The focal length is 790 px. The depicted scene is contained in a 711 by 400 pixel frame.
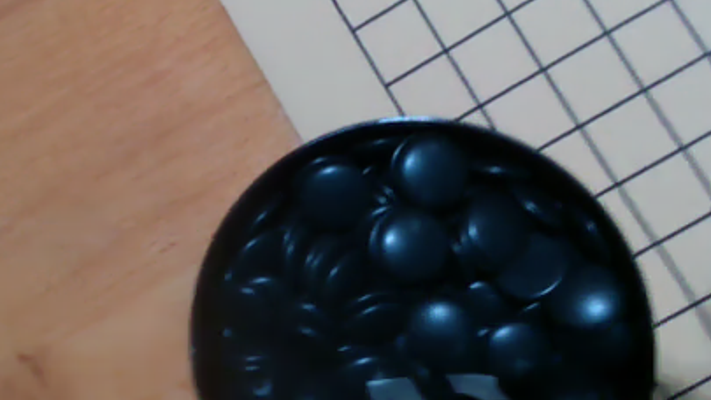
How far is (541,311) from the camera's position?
8.94 inches

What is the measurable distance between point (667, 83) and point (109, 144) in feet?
0.621

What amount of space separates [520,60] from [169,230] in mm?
133

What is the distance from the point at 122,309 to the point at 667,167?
188mm

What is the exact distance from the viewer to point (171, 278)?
0.275 meters

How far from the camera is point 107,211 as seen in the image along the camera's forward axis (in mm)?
279

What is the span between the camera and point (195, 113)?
279 millimetres

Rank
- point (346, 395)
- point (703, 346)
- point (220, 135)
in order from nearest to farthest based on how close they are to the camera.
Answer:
point (346, 395) < point (703, 346) < point (220, 135)

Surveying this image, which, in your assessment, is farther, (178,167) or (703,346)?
(178,167)

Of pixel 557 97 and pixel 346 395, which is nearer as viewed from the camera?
pixel 346 395

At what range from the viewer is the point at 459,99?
271 mm

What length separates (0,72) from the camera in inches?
11.29

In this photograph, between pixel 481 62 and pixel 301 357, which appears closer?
pixel 301 357

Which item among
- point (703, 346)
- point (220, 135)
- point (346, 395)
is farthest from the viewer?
point (220, 135)

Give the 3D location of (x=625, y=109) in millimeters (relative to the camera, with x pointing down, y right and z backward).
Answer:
(-29, 87, -266)

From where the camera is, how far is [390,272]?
0.227 m

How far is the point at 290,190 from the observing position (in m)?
0.233

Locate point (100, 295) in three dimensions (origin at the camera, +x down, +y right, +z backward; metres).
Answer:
(0.034, -0.091, -0.276)

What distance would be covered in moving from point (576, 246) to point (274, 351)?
91 millimetres

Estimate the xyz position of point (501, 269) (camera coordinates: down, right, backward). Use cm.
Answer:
(2.0, 4.1, -22.8)

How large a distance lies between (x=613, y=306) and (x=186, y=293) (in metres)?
0.139

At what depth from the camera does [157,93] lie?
11.07 inches
